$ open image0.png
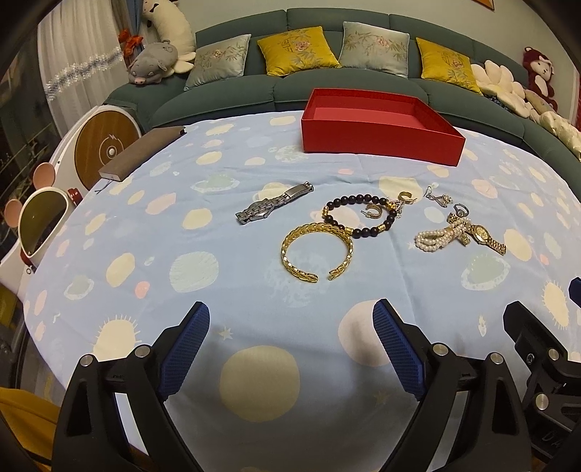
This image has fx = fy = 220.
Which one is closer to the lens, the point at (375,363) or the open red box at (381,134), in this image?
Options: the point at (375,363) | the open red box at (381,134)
the point at (375,363)
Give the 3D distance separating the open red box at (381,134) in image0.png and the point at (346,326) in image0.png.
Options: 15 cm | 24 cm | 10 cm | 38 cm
24 cm
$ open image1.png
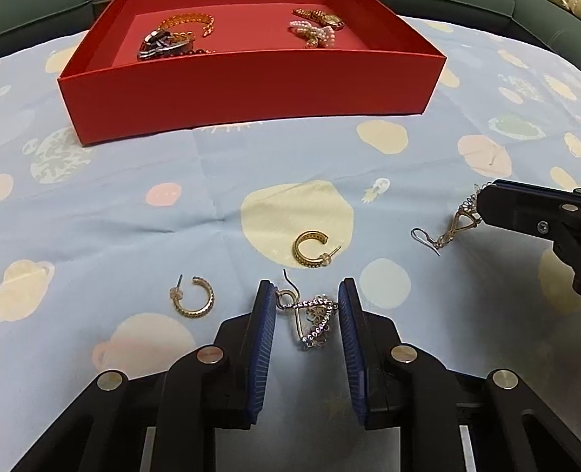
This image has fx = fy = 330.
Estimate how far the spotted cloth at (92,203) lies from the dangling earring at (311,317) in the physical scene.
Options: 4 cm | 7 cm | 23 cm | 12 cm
12 cm
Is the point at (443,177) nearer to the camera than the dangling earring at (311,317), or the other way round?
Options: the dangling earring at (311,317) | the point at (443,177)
the dangling earring at (311,317)
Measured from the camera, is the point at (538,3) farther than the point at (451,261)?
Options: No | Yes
Yes
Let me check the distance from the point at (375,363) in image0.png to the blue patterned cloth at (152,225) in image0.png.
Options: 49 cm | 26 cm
26 cm
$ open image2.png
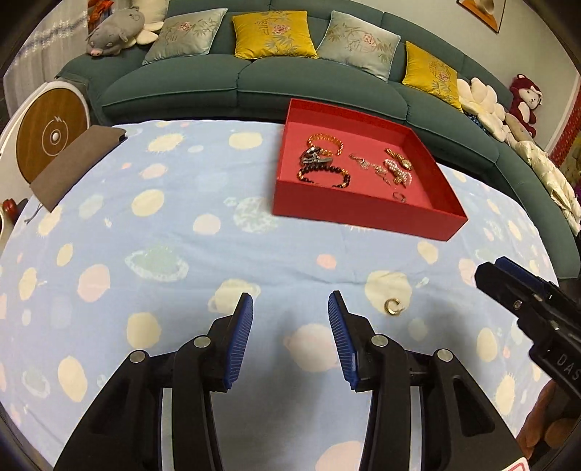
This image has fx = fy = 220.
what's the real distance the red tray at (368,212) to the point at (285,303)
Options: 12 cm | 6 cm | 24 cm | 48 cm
12 cm
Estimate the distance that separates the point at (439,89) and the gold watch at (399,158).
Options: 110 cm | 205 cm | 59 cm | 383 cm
110 cm
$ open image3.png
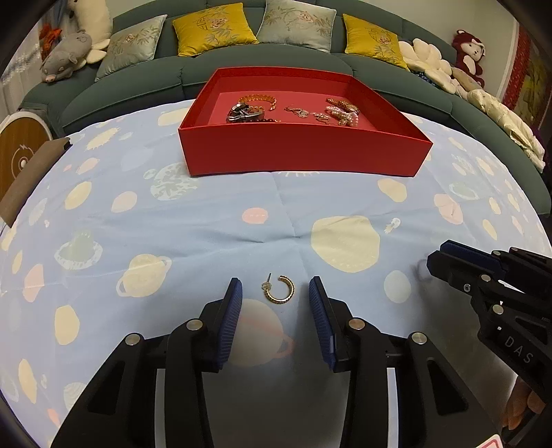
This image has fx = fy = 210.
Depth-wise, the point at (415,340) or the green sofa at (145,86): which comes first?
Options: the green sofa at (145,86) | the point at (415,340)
the point at (415,340)
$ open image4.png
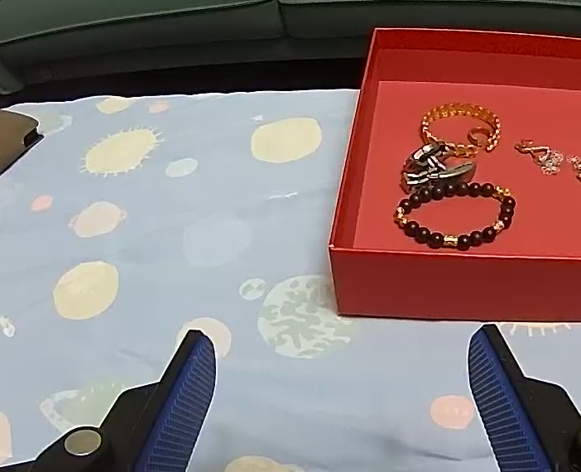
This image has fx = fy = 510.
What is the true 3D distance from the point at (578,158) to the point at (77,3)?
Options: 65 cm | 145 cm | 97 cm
97 cm
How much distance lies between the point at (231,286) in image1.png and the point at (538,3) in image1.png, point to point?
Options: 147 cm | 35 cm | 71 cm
147 cm
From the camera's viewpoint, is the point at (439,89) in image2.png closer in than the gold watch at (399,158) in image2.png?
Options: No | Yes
No
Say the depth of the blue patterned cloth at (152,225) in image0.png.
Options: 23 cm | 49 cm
23 cm
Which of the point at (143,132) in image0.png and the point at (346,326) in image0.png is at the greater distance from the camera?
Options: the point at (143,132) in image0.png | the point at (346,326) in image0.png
the point at (143,132) in image0.png
